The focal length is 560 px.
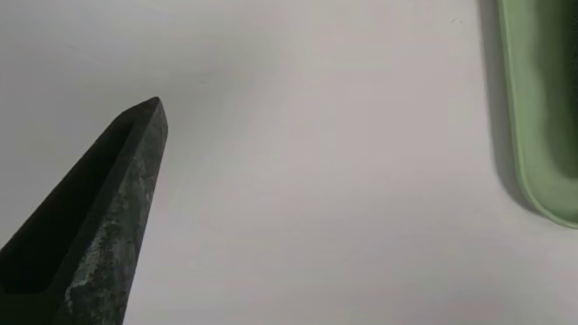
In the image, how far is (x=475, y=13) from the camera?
27.8 centimetres

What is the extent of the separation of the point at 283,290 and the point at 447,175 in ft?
0.329

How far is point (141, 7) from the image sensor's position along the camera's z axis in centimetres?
28.3

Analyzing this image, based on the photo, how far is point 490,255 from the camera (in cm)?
28.0

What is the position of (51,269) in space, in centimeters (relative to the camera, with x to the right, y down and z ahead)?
(-3.3, 1.5, 8.2)

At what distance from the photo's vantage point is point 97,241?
87 millimetres

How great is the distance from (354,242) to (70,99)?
157 millimetres

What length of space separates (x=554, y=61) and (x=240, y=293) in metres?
0.198

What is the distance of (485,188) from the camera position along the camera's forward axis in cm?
28.0

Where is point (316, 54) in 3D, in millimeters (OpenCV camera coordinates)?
(15, -54, 281)

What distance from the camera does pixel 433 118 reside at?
28.0 centimetres

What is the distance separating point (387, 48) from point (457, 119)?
5.1 cm

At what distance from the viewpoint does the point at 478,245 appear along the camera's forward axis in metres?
0.280

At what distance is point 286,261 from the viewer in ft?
0.929

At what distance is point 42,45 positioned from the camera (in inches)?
11.23

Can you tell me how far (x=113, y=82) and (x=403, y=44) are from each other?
0.478 ft

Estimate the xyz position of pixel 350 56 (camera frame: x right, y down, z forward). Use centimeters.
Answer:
(3.1, -5.4, 28.1)

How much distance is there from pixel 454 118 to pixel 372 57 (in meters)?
0.052
